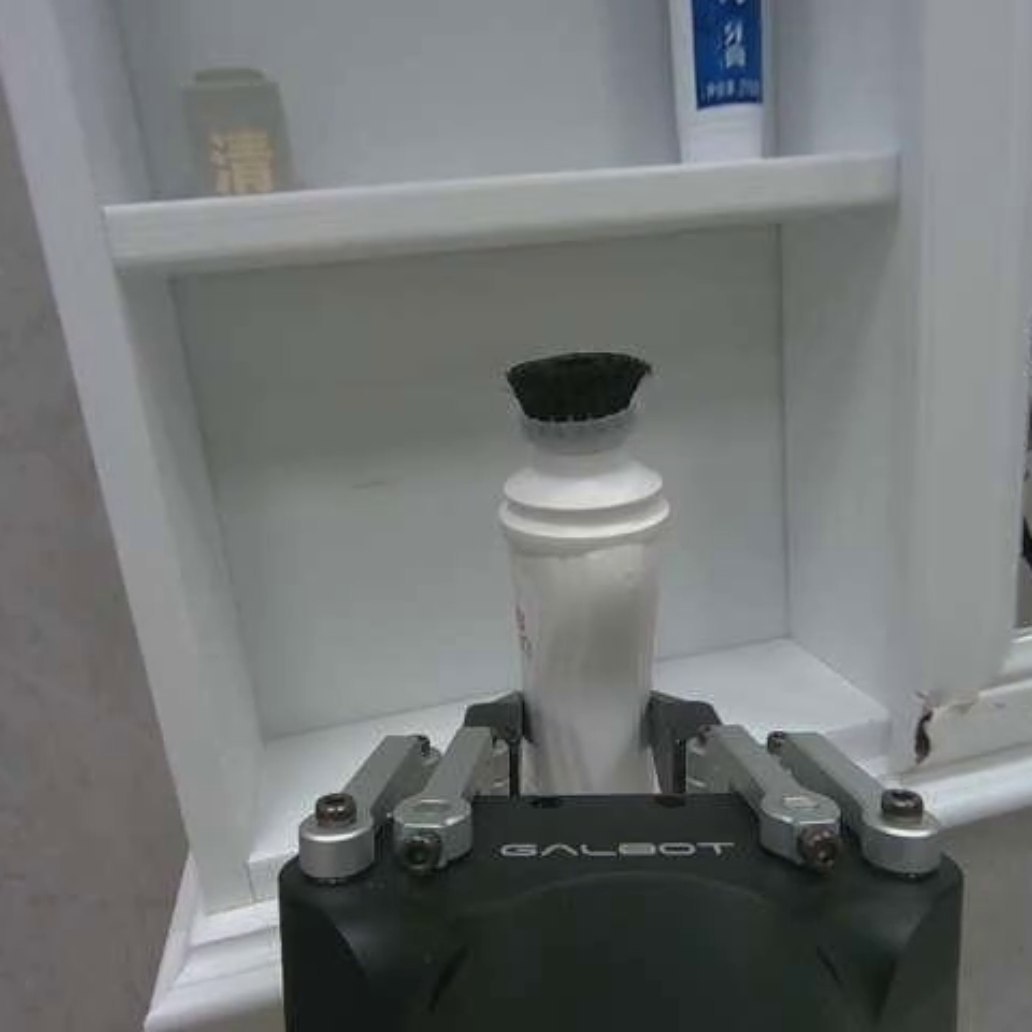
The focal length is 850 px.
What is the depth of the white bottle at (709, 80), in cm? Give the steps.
Actual size ≈ 3.5 cm
Endpoints: (674, 82), (767, 78)
Size in the image = sqrt((767 - 674)^2 + (82 - 78)^2) = 93 px
Depth = focal length * actual size / size in the image = 850 * 3.5 / 93 = 32.0 cm
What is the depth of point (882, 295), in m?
0.316
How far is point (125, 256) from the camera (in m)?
0.246
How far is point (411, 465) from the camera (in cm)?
37.6
